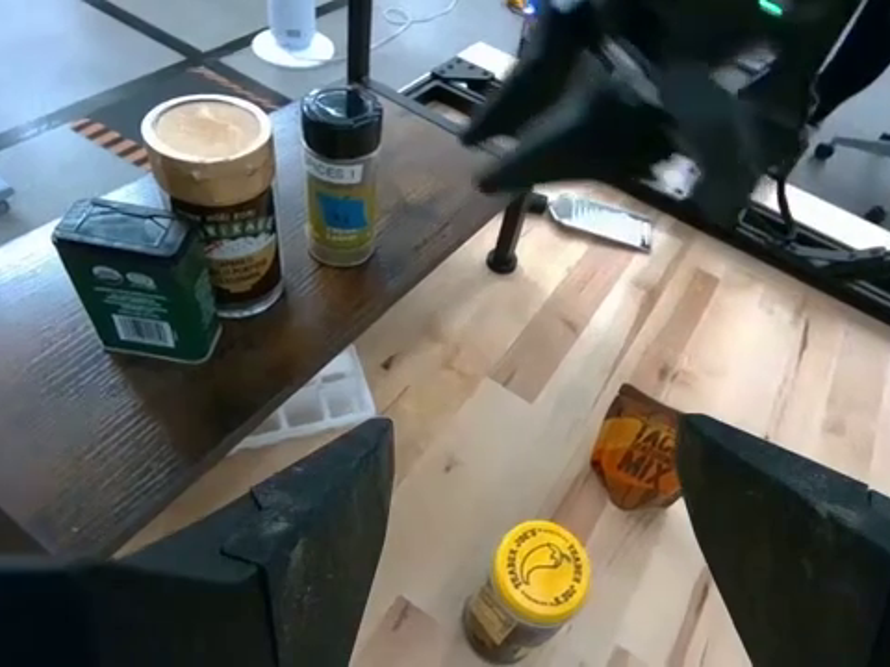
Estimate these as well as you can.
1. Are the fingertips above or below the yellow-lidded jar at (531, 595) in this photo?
The fingertips appear above the yellow-lidded jar at (531, 595) in the photo.
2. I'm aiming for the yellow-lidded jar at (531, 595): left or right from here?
Pretty sure it's right.
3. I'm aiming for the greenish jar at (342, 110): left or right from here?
Pretty sure it's left.
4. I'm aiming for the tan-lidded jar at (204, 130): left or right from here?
Pretty sure it's left.
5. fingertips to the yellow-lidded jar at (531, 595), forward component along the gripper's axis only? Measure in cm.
About 13.2 cm.
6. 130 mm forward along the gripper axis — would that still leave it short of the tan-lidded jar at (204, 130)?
yes
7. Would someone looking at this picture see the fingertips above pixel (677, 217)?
No.
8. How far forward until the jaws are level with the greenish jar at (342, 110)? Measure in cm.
Roughly 24.9 cm ahead of the tips.
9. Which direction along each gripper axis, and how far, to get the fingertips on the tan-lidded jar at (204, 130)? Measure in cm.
You'd move 14.1 cm left, 5.2 cm up and 20.7 cm forward.
